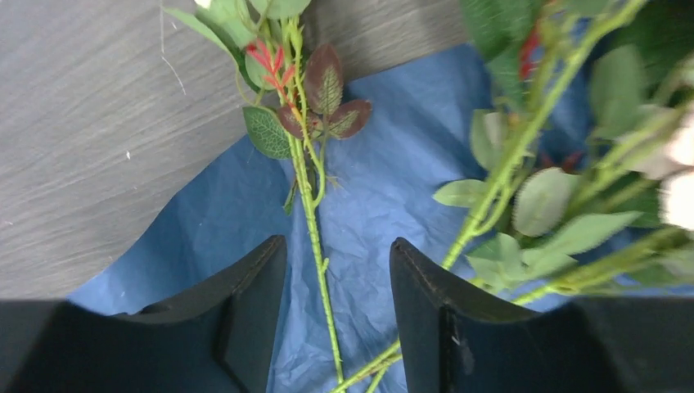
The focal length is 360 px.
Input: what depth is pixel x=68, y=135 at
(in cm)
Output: About 29.3 centimeters
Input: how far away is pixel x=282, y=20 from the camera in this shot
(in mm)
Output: About 180 millimeters
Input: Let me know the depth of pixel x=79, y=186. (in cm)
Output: About 30.9 centimeters
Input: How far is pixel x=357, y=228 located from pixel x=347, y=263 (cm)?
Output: About 3.0 centimeters
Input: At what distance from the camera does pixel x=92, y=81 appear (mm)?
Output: About 268 millimeters
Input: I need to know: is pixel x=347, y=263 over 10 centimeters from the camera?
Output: Yes
